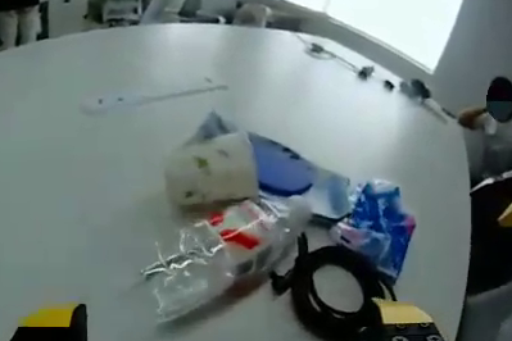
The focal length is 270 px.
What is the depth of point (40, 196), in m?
0.247
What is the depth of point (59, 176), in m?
0.273
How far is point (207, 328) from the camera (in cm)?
19.4
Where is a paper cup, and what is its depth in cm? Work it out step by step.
Pixel: (211, 171)
Opposite edges: (165, 176), (254, 163)
Size in pixels = √((254 − 165)² + (176 − 163)²) = 90 px
True size ≈ 8.1 cm
Depth = focal length × true size ÷ size in pixels = 270 × 8.1 ÷ 90 = 24.3 cm
